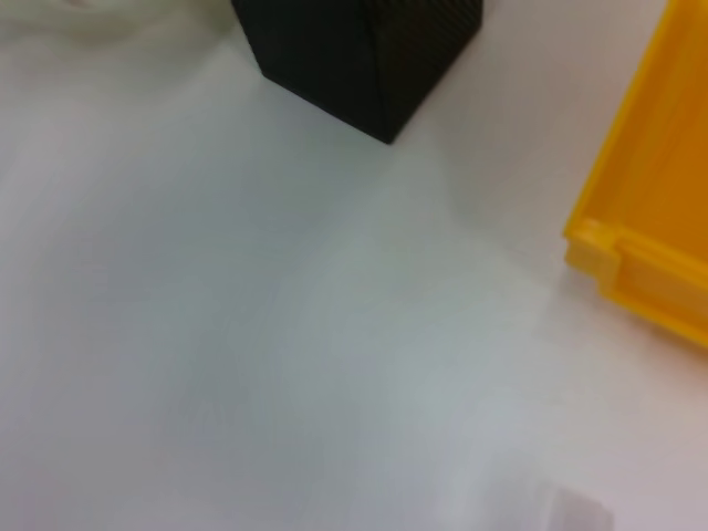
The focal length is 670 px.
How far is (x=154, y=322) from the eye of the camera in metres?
0.260

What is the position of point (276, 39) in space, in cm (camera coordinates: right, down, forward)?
(-3.3, -8.8, 25.9)

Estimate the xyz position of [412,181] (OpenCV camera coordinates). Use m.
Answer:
(0.020, -0.034, 0.266)

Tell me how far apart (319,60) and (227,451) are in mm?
147

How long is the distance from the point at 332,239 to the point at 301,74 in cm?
6.8

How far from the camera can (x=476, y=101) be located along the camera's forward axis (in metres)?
0.274

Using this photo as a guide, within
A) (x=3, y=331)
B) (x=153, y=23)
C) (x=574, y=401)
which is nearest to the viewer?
(x=574, y=401)

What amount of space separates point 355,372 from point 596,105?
14.1cm

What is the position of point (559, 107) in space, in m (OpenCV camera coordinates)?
(0.078, -0.063, 0.268)

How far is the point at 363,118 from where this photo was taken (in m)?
0.269

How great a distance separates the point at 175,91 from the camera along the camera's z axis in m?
0.301

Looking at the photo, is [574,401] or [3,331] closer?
[574,401]

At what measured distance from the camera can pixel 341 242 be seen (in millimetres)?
261

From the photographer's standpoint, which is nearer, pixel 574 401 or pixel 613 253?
pixel 613 253

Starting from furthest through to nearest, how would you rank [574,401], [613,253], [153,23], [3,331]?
[153,23]
[3,331]
[574,401]
[613,253]

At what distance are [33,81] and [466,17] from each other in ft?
0.661

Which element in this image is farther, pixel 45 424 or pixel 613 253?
pixel 45 424

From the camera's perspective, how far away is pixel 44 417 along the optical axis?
0.830 ft

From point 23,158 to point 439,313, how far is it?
0.198 meters

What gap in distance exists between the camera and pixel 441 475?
22.4 cm

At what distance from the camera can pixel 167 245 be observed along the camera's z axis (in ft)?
0.893

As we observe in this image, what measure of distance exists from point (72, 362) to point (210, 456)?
0.225 ft

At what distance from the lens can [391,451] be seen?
0.752ft
